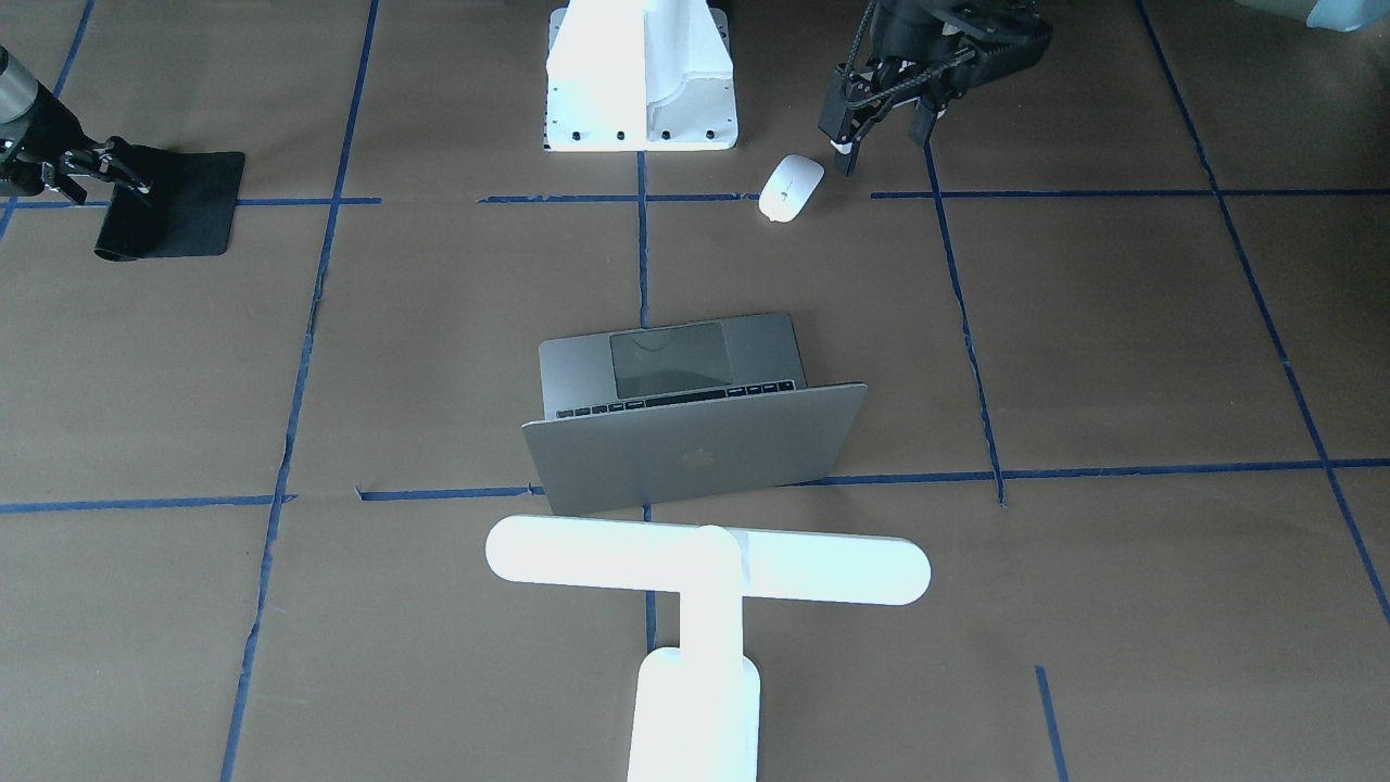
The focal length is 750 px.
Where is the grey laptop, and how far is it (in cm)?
(649, 417), 65.2 cm
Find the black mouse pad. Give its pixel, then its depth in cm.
(166, 204), 95.4 cm
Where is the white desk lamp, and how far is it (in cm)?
(696, 711), 42.3 cm
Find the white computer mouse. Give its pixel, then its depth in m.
(791, 185), 0.986 m
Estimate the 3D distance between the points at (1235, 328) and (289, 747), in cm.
117.8
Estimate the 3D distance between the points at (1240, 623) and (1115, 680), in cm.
16.0
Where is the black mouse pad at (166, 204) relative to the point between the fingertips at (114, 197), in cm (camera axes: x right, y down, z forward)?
4.7, 0.3, 2.4
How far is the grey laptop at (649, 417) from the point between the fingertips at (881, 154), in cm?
32.8
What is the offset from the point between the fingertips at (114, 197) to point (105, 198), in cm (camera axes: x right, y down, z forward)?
-2.7, -0.4, 2.0
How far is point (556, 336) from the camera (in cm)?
90.7
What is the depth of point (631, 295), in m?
0.93
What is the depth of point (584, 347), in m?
0.89
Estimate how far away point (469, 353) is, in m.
0.89
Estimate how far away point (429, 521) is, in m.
0.81
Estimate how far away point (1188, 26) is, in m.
1.19
